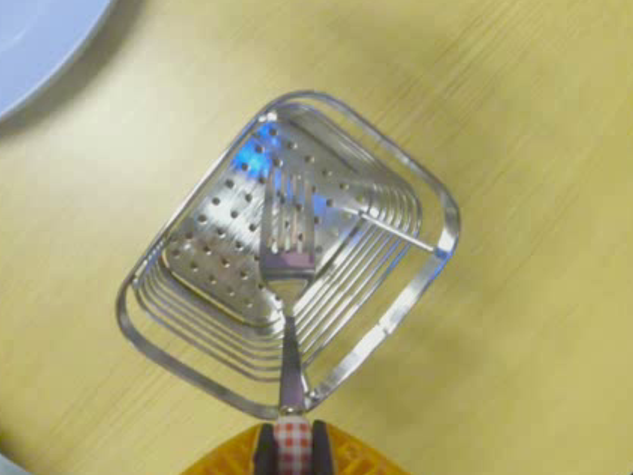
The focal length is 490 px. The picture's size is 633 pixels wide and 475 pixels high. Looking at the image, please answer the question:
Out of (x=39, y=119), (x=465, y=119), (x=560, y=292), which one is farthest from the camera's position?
(x=560, y=292)

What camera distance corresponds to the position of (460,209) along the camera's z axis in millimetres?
274

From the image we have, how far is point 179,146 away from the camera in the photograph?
0.805 feet

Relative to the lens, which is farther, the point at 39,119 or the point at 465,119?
the point at 465,119

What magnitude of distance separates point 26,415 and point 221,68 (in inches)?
10.70

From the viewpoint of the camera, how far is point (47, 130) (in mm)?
232

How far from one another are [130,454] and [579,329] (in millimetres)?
317

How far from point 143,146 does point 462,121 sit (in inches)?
6.88

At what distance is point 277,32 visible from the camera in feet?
0.783

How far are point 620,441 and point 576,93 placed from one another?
332 mm

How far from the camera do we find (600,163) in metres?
0.278

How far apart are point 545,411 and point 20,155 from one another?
0.395 m

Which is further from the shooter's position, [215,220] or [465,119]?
[465,119]

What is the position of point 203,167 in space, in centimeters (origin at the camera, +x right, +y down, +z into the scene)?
(-5.8, -4.2, 24.9)

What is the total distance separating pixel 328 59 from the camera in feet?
0.806

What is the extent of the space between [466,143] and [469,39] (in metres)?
0.070

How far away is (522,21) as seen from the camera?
253 mm

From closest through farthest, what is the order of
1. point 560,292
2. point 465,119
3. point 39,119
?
point 39,119 < point 465,119 < point 560,292

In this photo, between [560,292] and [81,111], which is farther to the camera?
[560,292]

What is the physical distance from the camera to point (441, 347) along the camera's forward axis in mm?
292

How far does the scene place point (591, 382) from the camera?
1.036ft

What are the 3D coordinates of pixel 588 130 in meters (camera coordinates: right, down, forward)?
(0.173, -0.078, 0.272)

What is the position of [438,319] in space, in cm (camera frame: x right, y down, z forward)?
(7.4, 5.6, 28.7)
